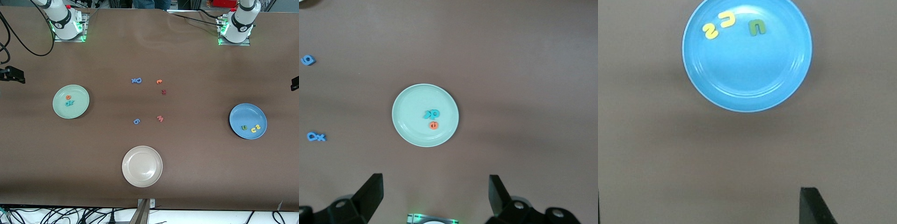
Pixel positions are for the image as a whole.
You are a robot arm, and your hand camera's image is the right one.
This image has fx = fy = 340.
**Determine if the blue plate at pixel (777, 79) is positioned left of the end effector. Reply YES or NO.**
NO.

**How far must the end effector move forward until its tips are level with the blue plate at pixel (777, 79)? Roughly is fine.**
15 inches.

